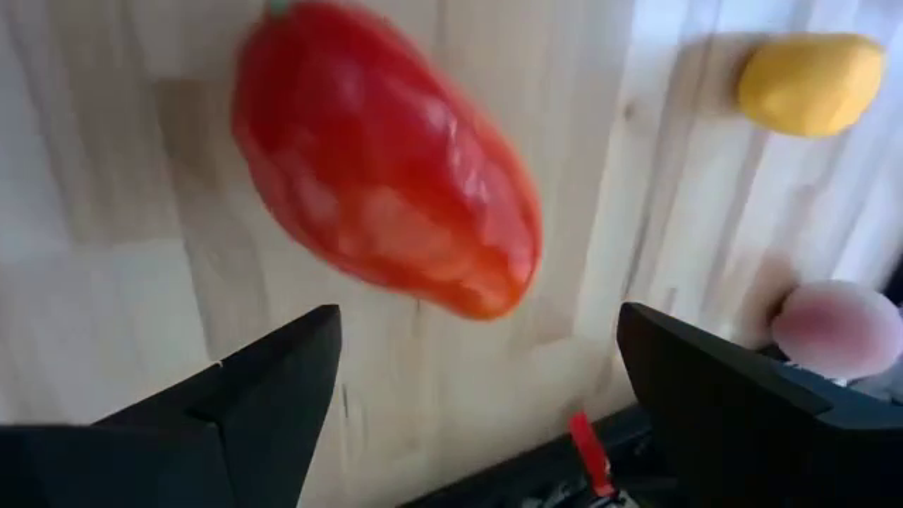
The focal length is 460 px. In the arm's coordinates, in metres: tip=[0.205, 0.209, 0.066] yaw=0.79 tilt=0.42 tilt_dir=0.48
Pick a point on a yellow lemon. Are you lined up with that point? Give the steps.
Yellow lemon: at (810, 78)
Spot straight below the gripper: (396, 212)
Gap right in the image ≈ 0.204 m
Gap up in the image ≈ 0.041 m
Image right, in the arm's axes = (cos(yaw), sin(yaw)) = (cos(0.79), sin(0.79)) = (0.704, 0.710)
Image up, in the arm's axes = (-sin(yaw), cos(yaw)) = (-0.710, 0.704)
Move = gap right × image right + gap up × image up = 0.204 × (0.704, 0.710) + 0.041 × (-0.710, 0.704) = (0.115, 0.174) m
New position = tip + move = (0.205, 0.209) + (0.115, 0.174) = (0.320, 0.383) m
Distance to move = √(0.115² + 0.174²) = 0.209 m
Lined up (within 0.02 m)? 0.209 ≥ 0.02, so no
